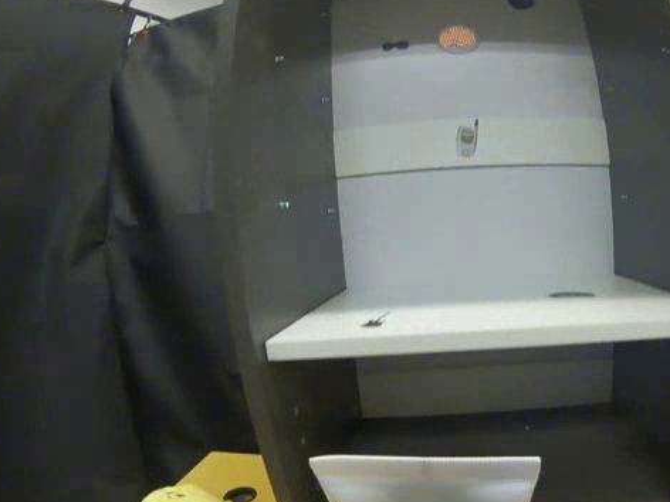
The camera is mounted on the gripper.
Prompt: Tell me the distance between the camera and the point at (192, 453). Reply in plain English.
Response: It's roughly 89.2 cm from the lens.

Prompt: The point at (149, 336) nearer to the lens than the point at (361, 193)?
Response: no

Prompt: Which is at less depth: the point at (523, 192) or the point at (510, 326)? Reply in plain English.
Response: Going with the point at (510, 326).

